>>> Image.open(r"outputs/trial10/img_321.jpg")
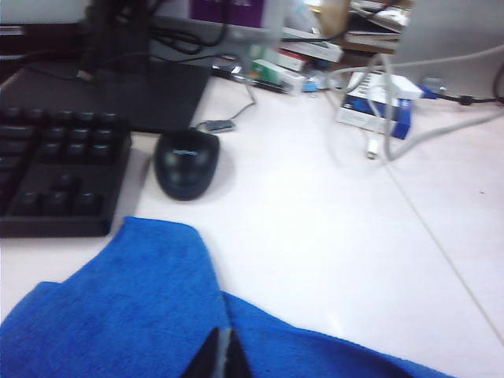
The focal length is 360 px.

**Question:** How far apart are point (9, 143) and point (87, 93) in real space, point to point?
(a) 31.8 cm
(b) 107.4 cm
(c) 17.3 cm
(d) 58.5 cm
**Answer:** (c) 17.3 cm

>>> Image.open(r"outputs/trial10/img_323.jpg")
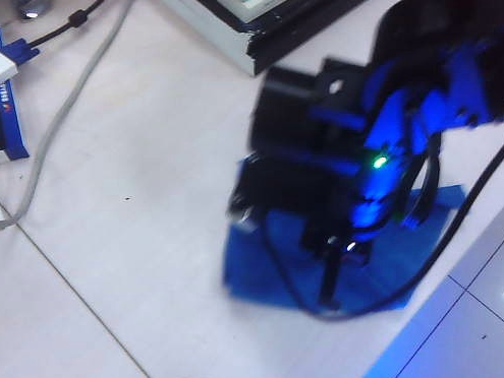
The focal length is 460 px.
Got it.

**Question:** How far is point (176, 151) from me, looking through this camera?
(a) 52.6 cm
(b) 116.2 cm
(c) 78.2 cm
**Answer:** (a) 52.6 cm

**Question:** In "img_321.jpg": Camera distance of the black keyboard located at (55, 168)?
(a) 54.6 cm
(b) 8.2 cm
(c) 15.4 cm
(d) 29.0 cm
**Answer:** (d) 29.0 cm

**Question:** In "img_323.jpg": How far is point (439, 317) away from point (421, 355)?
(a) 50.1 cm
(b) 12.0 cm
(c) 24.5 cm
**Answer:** (b) 12.0 cm

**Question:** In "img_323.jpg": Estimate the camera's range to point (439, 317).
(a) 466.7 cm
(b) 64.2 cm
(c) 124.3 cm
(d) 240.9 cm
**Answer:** (c) 124.3 cm

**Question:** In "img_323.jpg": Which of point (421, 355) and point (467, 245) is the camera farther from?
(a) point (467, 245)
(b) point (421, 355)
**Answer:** (b) point (421, 355)

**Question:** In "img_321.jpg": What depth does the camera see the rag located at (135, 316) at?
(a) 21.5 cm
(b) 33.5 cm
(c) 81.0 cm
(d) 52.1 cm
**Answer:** (a) 21.5 cm

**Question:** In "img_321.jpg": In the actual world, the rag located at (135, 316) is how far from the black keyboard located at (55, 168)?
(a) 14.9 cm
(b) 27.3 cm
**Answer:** (a) 14.9 cm

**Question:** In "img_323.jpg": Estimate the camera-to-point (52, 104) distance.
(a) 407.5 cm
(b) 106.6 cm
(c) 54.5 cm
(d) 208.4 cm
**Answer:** (c) 54.5 cm

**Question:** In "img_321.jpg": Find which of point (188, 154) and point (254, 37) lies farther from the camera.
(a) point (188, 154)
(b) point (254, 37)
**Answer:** (b) point (254, 37)

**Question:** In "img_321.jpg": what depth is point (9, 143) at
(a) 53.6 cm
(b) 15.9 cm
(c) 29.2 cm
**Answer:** (c) 29.2 cm

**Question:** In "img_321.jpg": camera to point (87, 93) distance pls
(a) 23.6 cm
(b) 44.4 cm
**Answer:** (b) 44.4 cm

